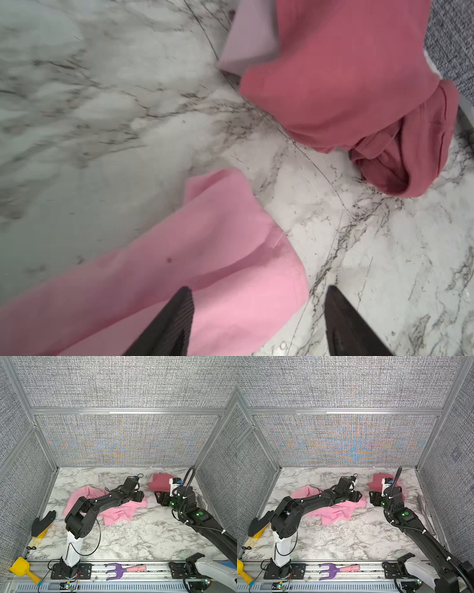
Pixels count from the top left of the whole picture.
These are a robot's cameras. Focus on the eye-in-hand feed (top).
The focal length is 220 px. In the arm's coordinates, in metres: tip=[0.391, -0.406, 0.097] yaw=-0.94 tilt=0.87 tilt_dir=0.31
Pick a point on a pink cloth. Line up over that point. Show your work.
Pink cloth: pixel (179, 270)
Going straight down, the gripper lands at: (225, 285)
Gap right in the picture: about -0.029 m
Gap up in the picture: about 0.009 m
Picture right, in the arm's axes = (cos(yaw), sin(yaw)) = (cos(-0.94), sin(-0.94)) = (0.590, -0.808)
Picture up, in the arm's axes = (-sin(yaw), cos(yaw)) = (0.808, 0.590)
Move = gap right * picture right + gap up * picture up = -0.029 * (0.590, -0.808) + 0.009 * (0.808, 0.590) = (-0.010, 0.029) m
New position = tip + move = (0.391, -0.406) + (-0.010, 0.029) = (0.381, -0.377) m
Distance to move = sqrt((-0.010)^2 + 0.029^2) = 0.031 m
Lined up before moving (within 0.02 m)? 0.031 >= 0.02, so no
